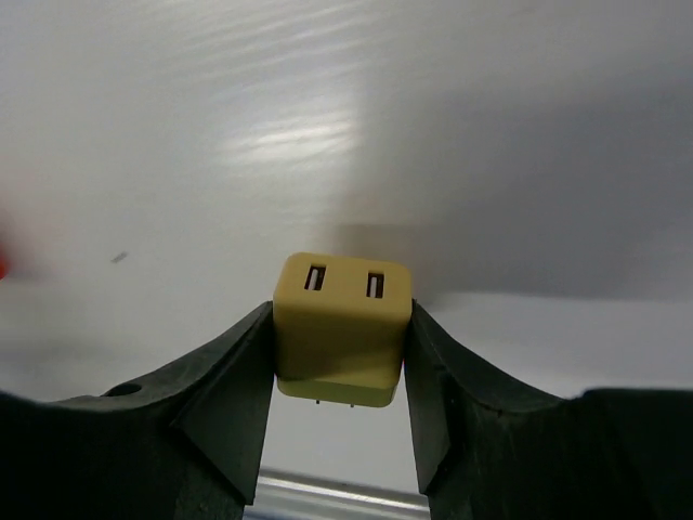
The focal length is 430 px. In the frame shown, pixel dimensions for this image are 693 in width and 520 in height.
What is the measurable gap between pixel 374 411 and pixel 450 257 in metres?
0.104

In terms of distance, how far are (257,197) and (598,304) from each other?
0.121 m

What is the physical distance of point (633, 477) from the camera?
31mm

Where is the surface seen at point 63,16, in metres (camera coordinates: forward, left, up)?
(0.127, 0.088, 0.073)

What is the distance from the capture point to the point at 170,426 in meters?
0.062

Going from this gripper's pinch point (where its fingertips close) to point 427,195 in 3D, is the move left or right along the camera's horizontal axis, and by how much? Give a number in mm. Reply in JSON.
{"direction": "right", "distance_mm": 28}

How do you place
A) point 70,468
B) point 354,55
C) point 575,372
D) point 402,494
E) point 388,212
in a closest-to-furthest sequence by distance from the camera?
point 70,468
point 354,55
point 388,212
point 575,372
point 402,494

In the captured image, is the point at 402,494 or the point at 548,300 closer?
the point at 548,300

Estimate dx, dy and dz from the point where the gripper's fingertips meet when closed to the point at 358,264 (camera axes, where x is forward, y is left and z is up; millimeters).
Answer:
(-15, -6, 16)

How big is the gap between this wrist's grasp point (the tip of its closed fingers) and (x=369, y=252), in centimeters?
2.3

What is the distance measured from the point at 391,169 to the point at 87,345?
0.716 feet

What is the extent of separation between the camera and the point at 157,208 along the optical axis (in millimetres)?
165

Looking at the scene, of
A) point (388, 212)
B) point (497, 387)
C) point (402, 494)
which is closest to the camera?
point (497, 387)

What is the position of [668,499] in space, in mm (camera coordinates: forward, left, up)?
(29, -21, -16)

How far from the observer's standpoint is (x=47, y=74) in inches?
5.53

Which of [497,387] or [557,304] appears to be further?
[557,304]

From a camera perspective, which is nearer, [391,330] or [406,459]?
[391,330]

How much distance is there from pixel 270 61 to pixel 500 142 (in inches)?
2.69

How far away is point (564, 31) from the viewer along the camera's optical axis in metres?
0.098

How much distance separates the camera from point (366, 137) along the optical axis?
12.6 centimetres

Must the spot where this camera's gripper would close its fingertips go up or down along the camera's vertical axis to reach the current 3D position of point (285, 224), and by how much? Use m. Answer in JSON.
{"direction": "up", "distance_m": 0.030}

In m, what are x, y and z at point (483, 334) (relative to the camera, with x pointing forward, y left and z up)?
(0.161, -0.049, -0.029)

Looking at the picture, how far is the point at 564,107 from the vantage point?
0.352 feet

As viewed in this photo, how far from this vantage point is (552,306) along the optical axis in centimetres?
14.5

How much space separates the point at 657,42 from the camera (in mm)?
95

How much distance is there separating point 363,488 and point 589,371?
17.3 cm

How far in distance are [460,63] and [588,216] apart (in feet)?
0.189
